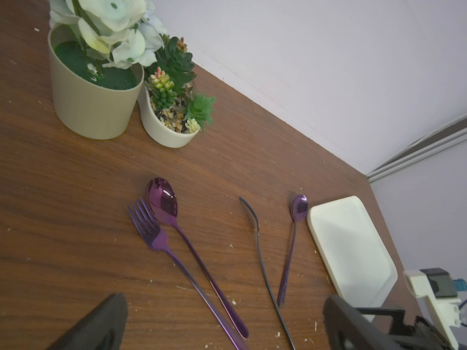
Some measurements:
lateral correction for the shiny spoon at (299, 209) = right
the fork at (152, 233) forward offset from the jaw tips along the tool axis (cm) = 13.1
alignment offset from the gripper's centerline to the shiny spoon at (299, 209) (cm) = right 15.6, down 15.1
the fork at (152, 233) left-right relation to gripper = left
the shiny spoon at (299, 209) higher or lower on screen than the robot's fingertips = higher
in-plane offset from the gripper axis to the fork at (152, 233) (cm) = left 8.4, down 7.5
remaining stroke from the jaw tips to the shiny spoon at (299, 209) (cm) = 29.0
